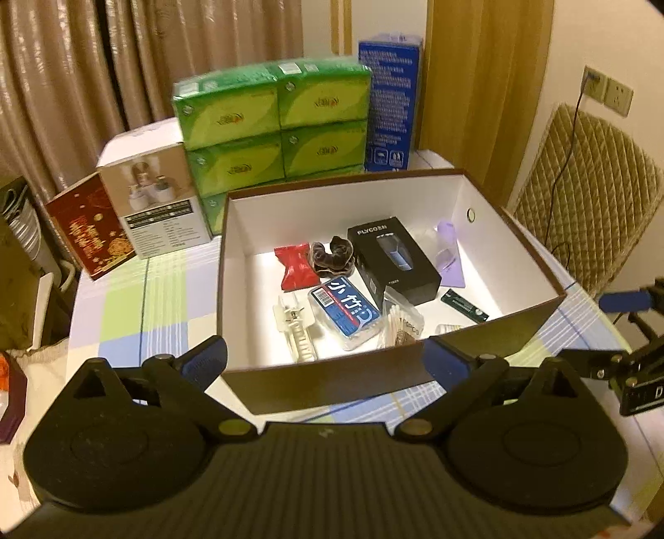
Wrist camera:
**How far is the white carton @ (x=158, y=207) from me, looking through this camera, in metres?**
0.404 m

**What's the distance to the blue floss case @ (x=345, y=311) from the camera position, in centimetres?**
35.6 cm

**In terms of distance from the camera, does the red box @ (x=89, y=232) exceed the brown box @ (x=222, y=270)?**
yep

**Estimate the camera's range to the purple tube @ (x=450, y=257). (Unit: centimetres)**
42.4 cm

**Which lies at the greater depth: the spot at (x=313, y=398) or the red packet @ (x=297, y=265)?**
the red packet @ (x=297, y=265)

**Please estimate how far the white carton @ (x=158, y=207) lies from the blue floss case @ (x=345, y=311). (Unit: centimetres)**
30.7 cm

